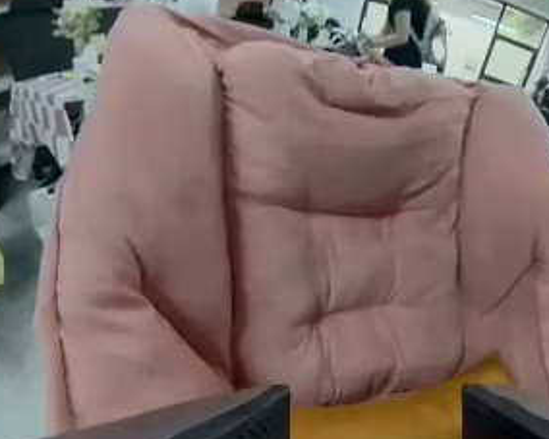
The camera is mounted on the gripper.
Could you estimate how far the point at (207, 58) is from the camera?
0.336 metres
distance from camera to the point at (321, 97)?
0.344 metres
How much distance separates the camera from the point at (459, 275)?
0.391 metres
